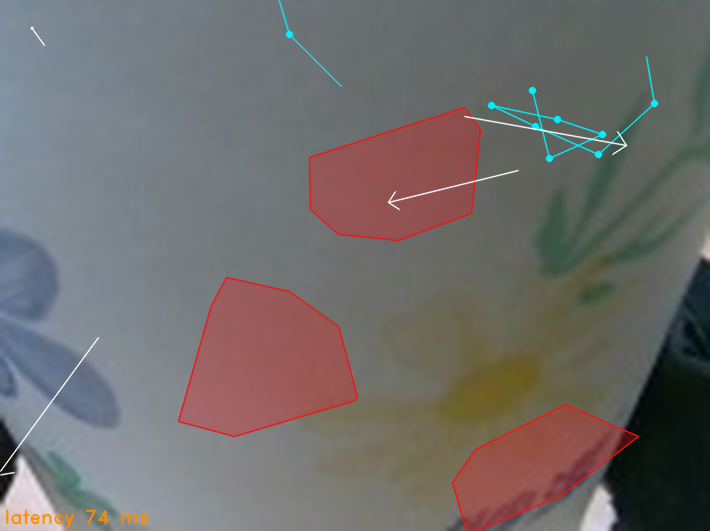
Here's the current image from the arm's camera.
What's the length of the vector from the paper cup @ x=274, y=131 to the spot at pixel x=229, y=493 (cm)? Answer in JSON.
{"answer_cm": 3.1}
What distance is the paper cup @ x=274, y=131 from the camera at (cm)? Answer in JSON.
{"answer_cm": 4.2}
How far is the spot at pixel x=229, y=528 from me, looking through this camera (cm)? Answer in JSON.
{"answer_cm": 6.8}
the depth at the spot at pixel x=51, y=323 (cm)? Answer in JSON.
{"answer_cm": 5.4}
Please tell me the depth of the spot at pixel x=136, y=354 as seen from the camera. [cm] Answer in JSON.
{"answer_cm": 5.5}
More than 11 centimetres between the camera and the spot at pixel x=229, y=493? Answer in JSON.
{"answer": false}
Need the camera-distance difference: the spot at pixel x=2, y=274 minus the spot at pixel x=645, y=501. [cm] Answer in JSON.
{"answer_cm": -3.7}
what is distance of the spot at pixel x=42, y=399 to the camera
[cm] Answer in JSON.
{"answer_cm": 6.2}
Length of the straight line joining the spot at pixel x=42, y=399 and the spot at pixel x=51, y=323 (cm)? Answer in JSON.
{"answer_cm": 1.0}
